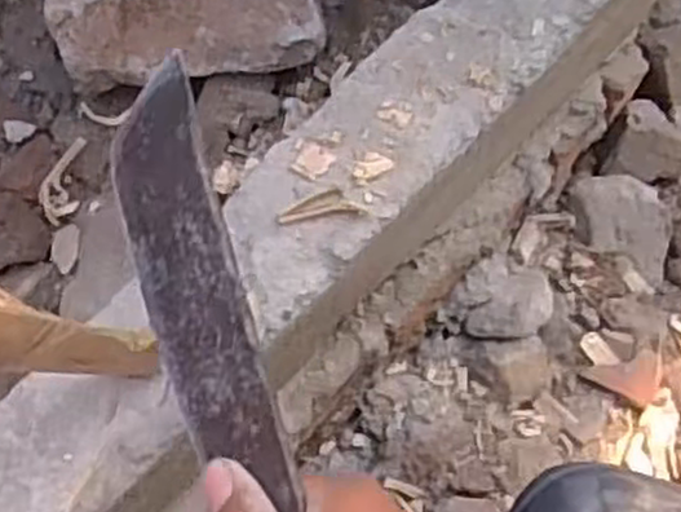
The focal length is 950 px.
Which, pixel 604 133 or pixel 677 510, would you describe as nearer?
pixel 677 510

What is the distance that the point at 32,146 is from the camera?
0.67m

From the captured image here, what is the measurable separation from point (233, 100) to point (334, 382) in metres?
0.20

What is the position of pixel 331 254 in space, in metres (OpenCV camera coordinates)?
(-0.005, -0.001, 0.486)

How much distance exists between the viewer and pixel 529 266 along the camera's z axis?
745 mm

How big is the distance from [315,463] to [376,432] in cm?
5.4

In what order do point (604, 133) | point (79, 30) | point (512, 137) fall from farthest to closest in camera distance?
point (604, 133)
point (512, 137)
point (79, 30)

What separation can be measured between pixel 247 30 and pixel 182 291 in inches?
11.27

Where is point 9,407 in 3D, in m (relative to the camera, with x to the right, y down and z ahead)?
(-0.161, 0.073, 0.461)

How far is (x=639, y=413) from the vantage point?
0.76 m

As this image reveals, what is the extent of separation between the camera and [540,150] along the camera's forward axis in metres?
0.69

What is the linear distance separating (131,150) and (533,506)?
272 millimetres

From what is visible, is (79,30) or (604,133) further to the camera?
(604,133)

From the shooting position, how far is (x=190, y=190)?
1.202 ft

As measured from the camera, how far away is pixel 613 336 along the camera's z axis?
2.515 feet

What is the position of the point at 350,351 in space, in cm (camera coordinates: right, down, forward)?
(0.6, 6.3, 65.0)

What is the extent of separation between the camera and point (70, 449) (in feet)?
1.48

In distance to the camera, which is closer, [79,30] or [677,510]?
[677,510]

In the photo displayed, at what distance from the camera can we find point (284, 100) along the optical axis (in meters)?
0.65

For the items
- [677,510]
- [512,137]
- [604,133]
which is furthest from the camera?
[604,133]

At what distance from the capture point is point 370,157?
0.50 metres

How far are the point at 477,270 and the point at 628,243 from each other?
14.3 cm
